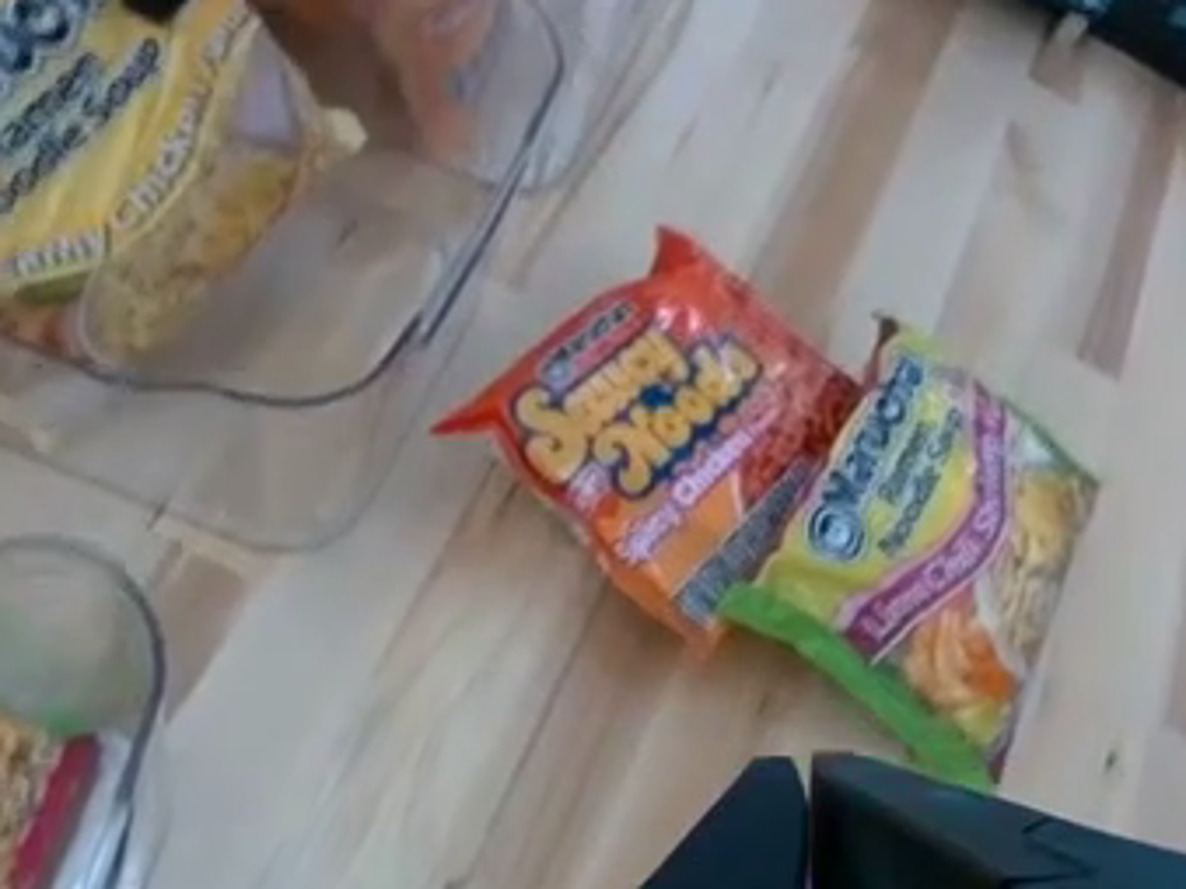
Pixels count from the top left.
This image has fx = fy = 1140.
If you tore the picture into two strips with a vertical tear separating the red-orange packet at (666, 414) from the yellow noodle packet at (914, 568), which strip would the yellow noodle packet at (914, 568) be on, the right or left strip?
right
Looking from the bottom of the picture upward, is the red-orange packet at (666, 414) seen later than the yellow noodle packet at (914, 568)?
yes
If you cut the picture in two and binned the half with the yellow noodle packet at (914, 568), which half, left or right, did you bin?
right
